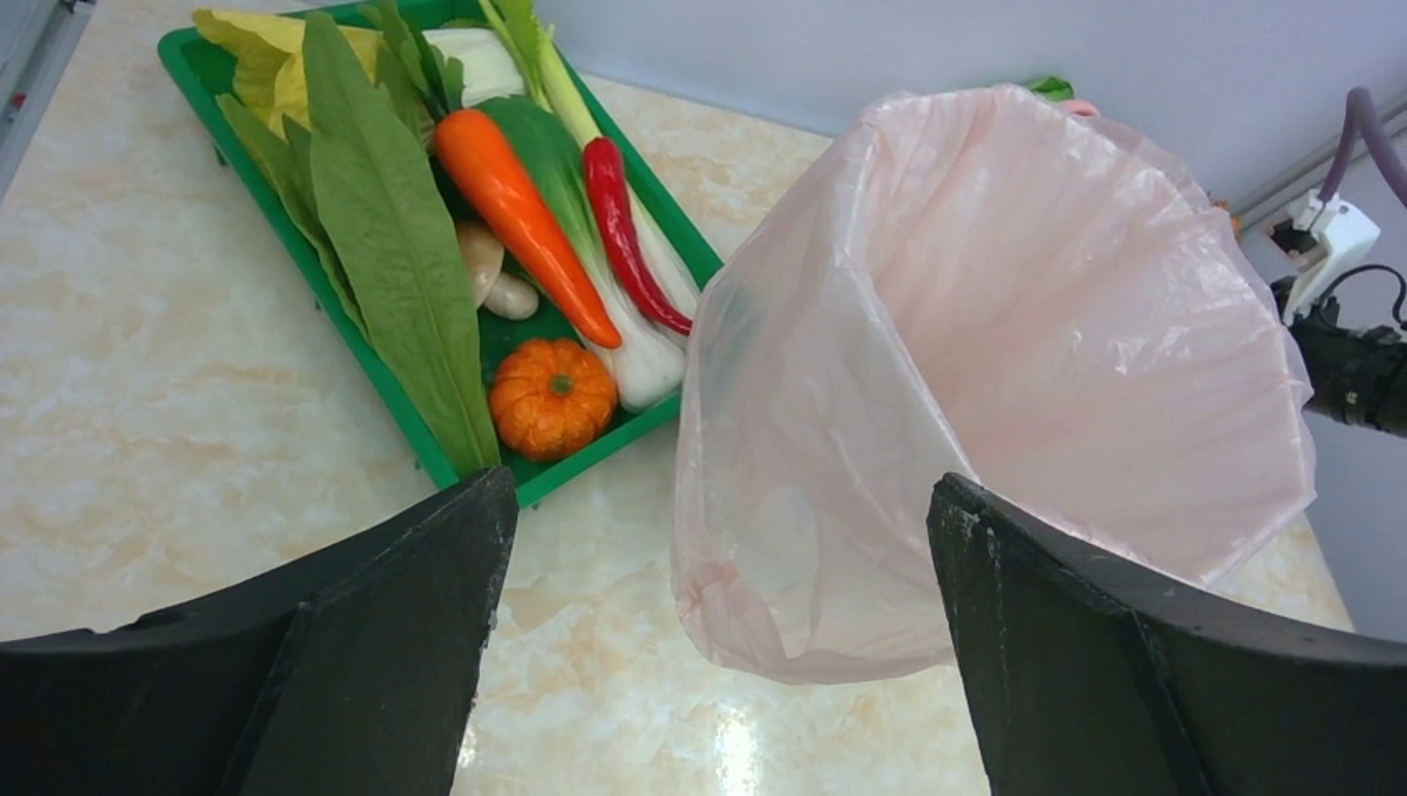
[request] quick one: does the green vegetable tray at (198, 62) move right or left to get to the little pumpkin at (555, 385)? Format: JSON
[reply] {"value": "right"}
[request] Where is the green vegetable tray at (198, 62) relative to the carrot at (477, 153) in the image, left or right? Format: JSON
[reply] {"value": "left"}
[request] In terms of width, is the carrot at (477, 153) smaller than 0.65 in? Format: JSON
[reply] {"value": false}
